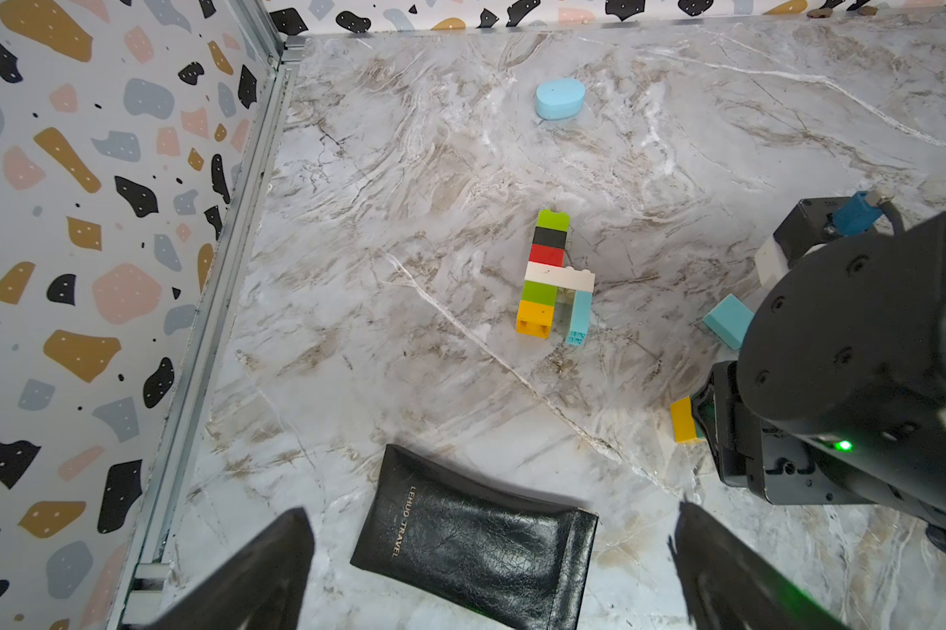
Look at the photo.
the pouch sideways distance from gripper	1.4 centimetres to the left
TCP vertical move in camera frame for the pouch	down
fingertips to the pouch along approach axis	11.5 centimetres
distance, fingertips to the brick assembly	26.9 centimetres
